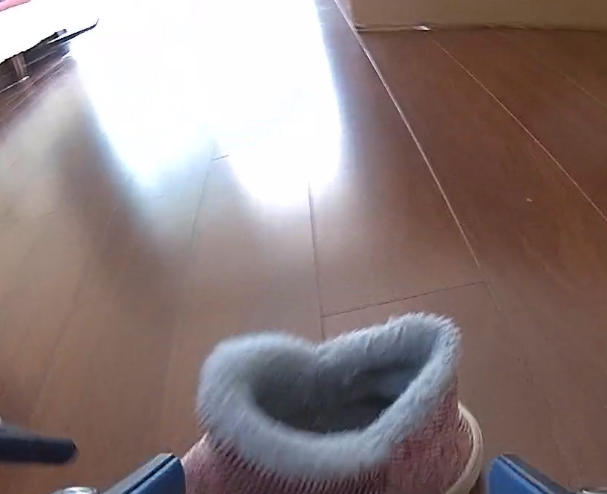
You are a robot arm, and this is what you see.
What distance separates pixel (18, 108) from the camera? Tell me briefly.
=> The z-distance from the camera to pixel (18, 108) is 1817 mm.
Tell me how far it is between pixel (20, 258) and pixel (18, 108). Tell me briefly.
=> Pixel (20, 258) and pixel (18, 108) are 1370 mm apart.
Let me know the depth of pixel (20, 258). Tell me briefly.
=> The depth of pixel (20, 258) is 731 mm.
